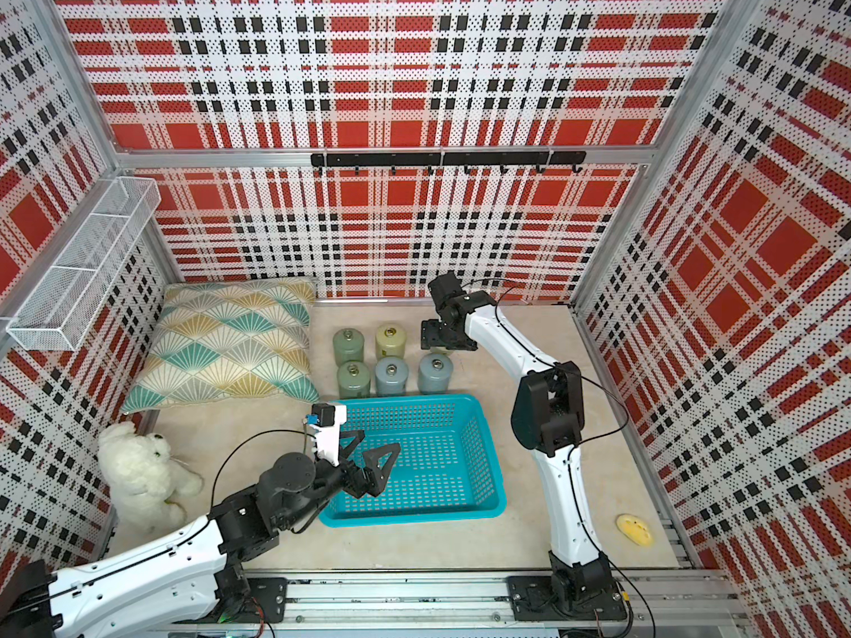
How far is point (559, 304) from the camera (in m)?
1.264
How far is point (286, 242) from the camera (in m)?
1.138
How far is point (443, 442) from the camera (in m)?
0.957
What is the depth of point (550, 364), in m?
0.621
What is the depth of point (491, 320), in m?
0.721
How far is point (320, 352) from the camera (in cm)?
112.2
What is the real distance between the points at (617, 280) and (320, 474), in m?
0.952
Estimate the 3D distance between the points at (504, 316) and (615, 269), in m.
0.592
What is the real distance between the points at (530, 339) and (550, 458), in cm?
18.9
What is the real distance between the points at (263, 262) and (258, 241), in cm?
7.9
